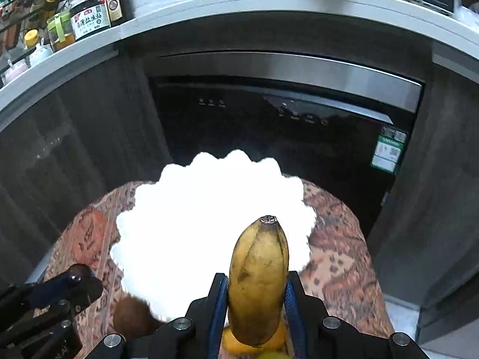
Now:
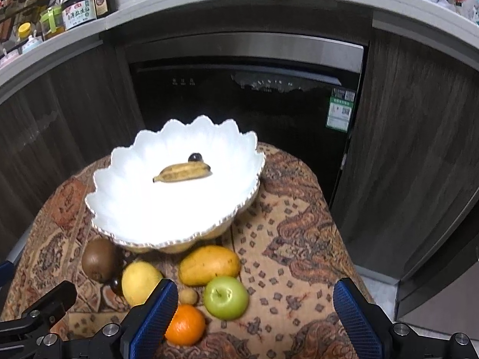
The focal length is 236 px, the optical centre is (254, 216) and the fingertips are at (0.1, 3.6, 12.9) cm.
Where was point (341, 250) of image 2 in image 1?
[382, 308]
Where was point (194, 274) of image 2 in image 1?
[239, 345]
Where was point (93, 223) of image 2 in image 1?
[123, 284]
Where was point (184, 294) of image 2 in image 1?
out of view
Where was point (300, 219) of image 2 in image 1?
[345, 278]
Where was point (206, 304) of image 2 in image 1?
out of view
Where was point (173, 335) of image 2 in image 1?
out of view
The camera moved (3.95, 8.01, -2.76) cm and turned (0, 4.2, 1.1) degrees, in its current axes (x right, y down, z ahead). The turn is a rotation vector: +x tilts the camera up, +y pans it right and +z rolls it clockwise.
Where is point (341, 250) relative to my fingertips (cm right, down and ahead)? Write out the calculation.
Same point in image 1: (382, 308)
Lens distortion: too large to triangulate
Depth ~ 32.8 cm
Right of the camera ~ 12.7 cm
Down from the camera ~ 5.0 cm
From the fingertips = (right, down, depth) - fingertips = (12.7, 5.0, 32.8) - (0.1, 3.6, 12.9) = (12.6, 1.4, 19.9) cm
Between the fingers? no
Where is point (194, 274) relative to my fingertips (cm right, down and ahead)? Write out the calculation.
Same point in image 1: (239, 345)
Lens distortion: too large to triangulate
Depth ~ 26.6 cm
Right of the camera ~ -7.1 cm
Down from the camera ~ 6.8 cm
From the fingertips = (right, down, depth) - fingertips = (-7.1, 6.8, 26.6) - (0.1, 3.6, 12.9) = (-7.2, 3.2, 13.7) cm
Between the fingers? no
